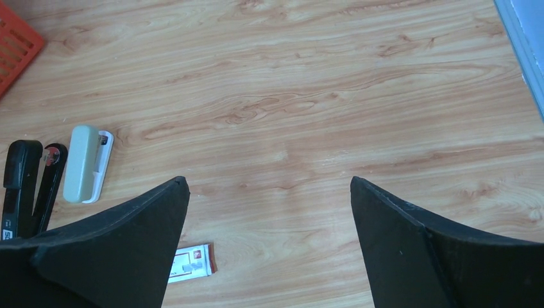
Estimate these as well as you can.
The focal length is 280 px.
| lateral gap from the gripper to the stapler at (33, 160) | 31 cm to the left. |
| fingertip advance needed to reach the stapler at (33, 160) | 14 cm. |
